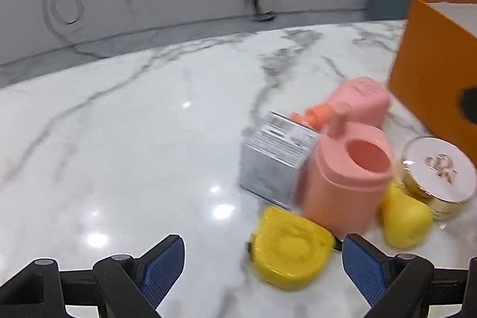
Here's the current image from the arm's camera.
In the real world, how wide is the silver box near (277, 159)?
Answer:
Around 47 mm.
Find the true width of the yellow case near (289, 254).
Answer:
Around 52 mm.
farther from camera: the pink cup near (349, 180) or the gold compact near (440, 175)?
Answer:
The gold compact.
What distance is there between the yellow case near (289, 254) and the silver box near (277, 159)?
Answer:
Around 64 mm.
